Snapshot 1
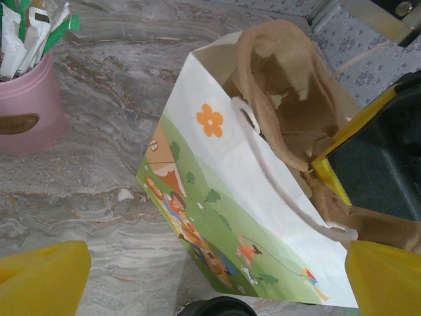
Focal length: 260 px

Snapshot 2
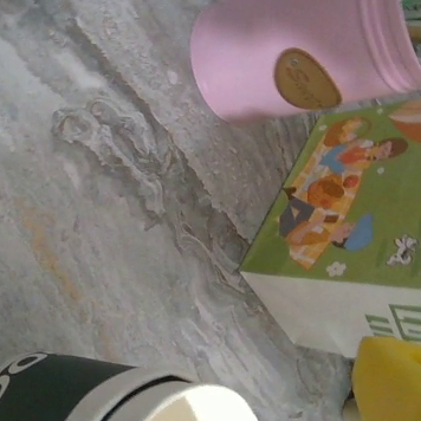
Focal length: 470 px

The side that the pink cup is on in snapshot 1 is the left.
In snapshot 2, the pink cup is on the right.
